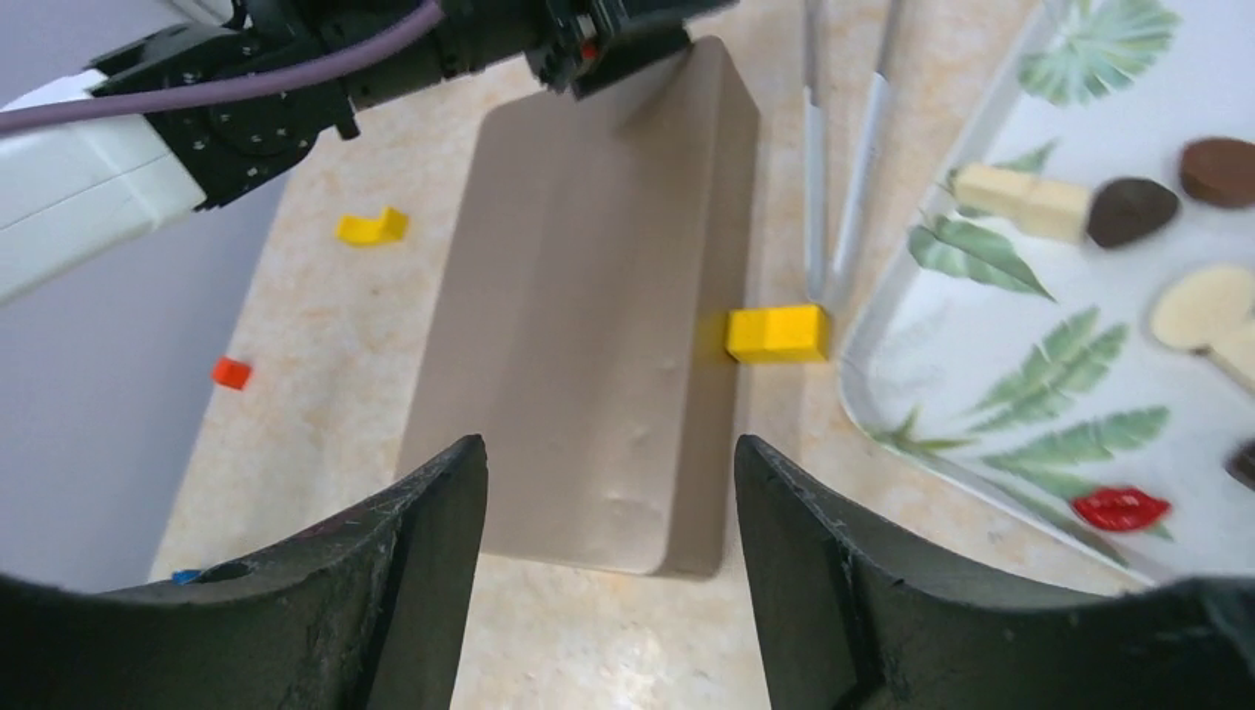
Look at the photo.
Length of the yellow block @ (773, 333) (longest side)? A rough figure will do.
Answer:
5 cm.
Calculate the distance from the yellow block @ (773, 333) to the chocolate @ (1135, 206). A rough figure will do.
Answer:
17 cm.
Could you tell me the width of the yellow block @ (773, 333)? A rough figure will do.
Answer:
3 cm.
